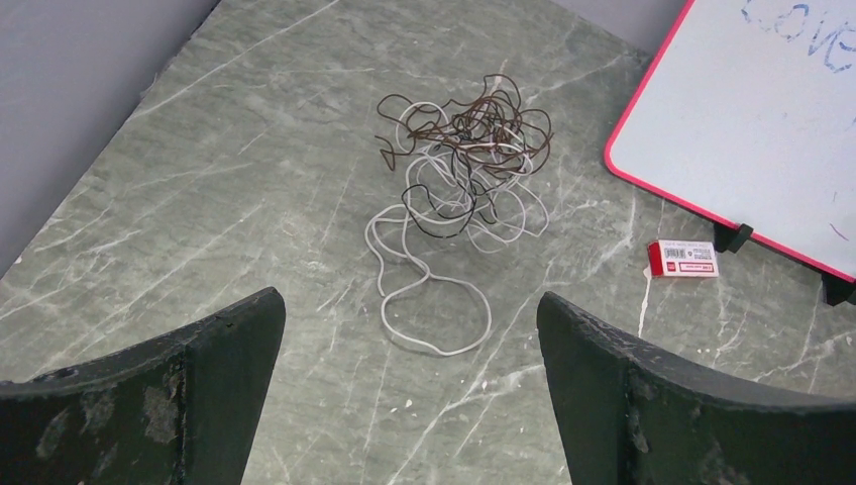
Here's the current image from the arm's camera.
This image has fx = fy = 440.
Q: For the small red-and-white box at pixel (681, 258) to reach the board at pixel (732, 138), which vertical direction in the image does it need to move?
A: Up.
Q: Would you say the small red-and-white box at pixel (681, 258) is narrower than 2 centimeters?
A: No.
